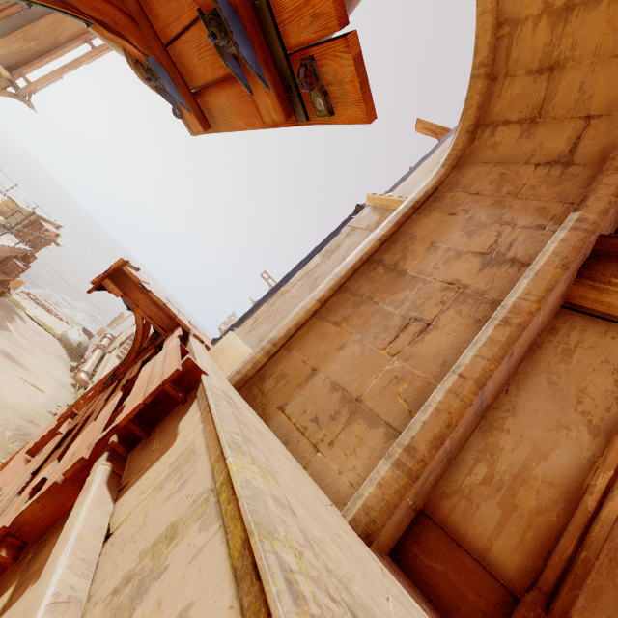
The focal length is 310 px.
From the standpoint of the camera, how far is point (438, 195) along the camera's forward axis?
5.55 meters

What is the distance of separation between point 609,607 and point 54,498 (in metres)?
4.28

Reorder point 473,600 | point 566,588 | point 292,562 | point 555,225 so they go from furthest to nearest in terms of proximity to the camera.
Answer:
point 555,225 → point 473,600 → point 566,588 → point 292,562

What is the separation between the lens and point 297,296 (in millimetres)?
5621

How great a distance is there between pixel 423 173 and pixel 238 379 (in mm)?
5908

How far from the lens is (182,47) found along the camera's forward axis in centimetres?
182

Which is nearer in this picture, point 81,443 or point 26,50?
point 81,443

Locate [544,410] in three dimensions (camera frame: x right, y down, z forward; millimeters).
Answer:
(2660, 1153, 3496)

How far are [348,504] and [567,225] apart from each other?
4183 millimetres

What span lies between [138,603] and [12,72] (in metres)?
17.4

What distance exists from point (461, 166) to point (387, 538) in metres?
5.90

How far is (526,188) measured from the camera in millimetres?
4723

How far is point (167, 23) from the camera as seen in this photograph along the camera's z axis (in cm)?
175

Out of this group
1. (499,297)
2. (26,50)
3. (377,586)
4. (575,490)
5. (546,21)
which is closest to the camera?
(377,586)

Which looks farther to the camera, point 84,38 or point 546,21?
point 84,38

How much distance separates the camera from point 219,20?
123 cm

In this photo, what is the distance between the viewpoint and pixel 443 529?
315 cm

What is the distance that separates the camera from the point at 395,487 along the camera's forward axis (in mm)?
2764

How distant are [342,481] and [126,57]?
4.02 meters

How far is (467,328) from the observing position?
3633 millimetres

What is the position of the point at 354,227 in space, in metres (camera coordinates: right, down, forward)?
(0.94, -1.68, 6.34)

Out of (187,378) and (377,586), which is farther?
(187,378)

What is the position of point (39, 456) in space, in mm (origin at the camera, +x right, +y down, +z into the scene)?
(-3589, 1958, 4109)
